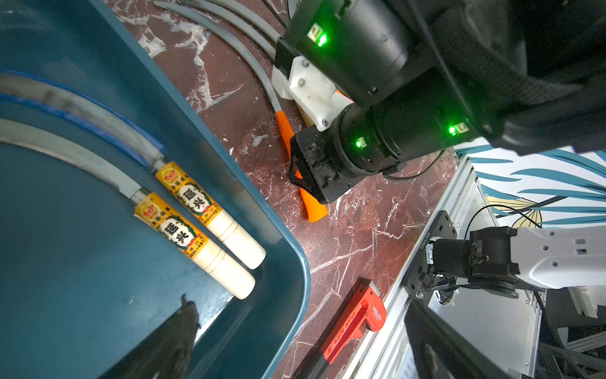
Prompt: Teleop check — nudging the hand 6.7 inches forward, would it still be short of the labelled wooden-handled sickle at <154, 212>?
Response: No

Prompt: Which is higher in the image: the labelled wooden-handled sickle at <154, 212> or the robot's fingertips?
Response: The labelled wooden-handled sickle at <154, 212> is higher in the image.

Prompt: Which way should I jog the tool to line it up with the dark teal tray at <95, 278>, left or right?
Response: Left for the dark teal tray at <95, 278>.

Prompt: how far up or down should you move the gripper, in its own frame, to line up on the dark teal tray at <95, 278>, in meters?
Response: It's 0.050 meters down.

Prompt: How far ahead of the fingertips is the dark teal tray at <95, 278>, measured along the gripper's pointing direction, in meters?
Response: 0.060 meters from the fingertips.

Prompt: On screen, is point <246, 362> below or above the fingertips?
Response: In the camera image, point <246, 362> is below the fingertips.

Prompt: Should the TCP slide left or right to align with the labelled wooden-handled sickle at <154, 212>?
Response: The answer is left.

